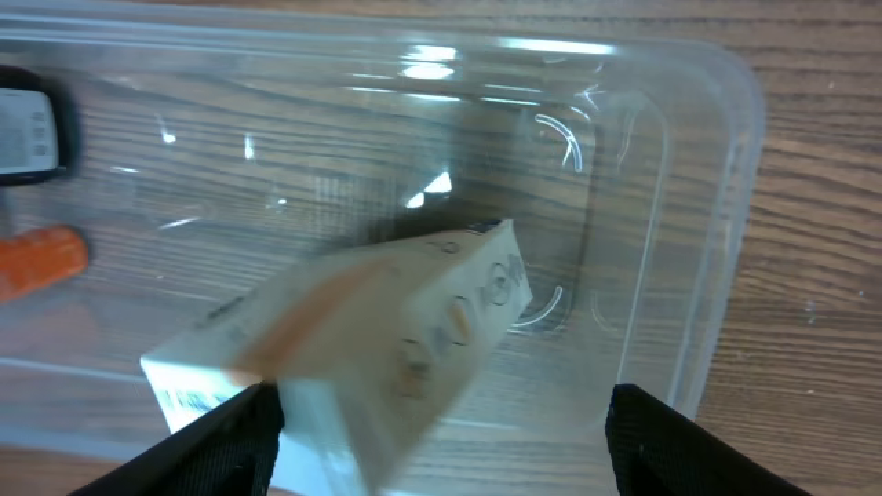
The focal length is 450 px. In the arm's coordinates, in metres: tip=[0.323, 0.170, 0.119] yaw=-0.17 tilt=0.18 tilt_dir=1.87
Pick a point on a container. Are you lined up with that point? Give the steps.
Container: at (292, 132)
Where the gripper would land: (460, 250)
Error right in the image ≈ -0.080 m
Error up in the image ≈ 0.055 m
Image right, in the arm's axes = (cos(yaw), sin(yaw)) = (cos(-0.17), sin(-0.17)) = (0.986, -0.169)
Image up, in the arm's axes = (-sin(yaw), cos(yaw)) = (0.169, 0.986)
Move = error right × image right + error up × image up = -0.080 × (0.986, -0.169) + 0.055 × (0.169, 0.986) = (-0.070, 0.068) m
New position = tip + move = (0.323, 0.170) + (-0.070, 0.068) = (0.253, 0.238) m
Length of the move = √((-0.070)² + 0.068²) = 0.098 m
Lined up (within 0.02 m)? 0.098 ≥ 0.02, so no
